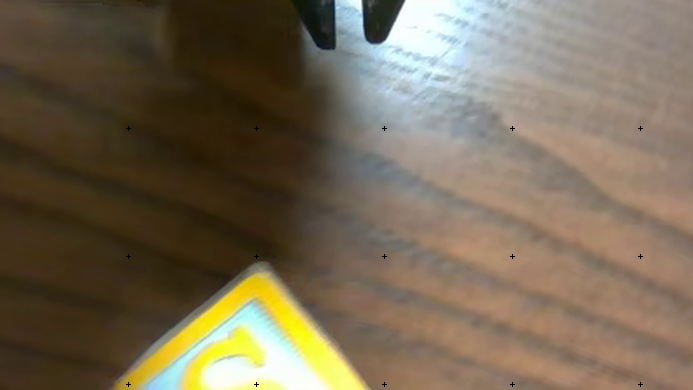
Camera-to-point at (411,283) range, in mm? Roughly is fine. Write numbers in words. one hundred twenty-two millimetres
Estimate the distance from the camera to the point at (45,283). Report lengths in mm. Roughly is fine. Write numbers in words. one hundred ten millimetres
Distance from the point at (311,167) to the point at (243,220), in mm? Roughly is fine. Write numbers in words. nineteen millimetres
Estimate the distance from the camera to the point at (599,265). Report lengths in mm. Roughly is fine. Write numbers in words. one hundred thirty millimetres
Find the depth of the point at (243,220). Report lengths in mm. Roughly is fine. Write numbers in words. one hundred seventeen millimetres
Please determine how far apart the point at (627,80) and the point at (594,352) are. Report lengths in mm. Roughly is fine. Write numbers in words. sixty-nine millimetres
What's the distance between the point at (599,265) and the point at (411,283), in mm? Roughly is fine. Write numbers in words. forty-eight millimetres
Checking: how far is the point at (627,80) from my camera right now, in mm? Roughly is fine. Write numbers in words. one hundred thirty-four millimetres
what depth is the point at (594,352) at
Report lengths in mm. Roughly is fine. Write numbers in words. one hundred twenty-eight millimetres
